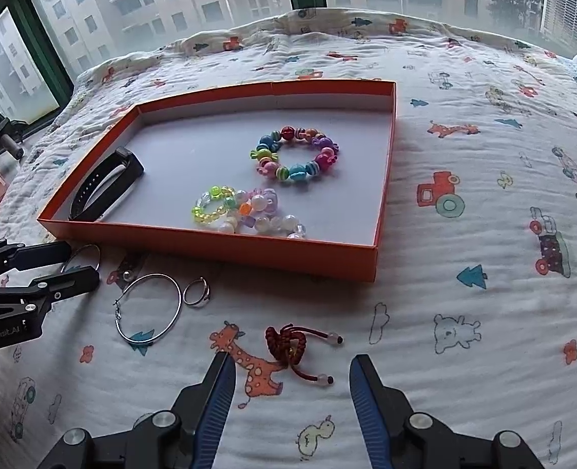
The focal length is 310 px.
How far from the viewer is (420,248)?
0.169 m

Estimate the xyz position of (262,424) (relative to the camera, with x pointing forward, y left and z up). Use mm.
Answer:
(123, 12, -86)

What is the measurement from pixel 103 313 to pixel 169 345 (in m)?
0.064

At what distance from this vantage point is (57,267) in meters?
0.221

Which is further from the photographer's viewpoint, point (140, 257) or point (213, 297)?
point (140, 257)

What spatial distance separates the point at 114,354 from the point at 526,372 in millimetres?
232

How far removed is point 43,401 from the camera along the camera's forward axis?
0.141 metres

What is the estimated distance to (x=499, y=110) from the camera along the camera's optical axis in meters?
0.256

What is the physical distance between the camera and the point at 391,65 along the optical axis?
13.38 inches

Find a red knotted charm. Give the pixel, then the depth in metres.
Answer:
(289, 345), 0.141 metres

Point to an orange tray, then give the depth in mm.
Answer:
(238,247), 161 mm

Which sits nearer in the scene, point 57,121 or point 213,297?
point 213,297

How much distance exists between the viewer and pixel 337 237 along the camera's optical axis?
180mm

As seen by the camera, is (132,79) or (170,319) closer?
(170,319)

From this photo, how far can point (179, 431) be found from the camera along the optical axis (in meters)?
0.066

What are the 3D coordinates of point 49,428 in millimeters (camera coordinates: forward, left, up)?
(128, 159, -118)

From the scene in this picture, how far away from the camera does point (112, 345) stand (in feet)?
0.532

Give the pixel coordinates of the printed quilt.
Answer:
(492,283)

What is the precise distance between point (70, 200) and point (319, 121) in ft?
0.849

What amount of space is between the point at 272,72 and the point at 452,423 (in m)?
0.401
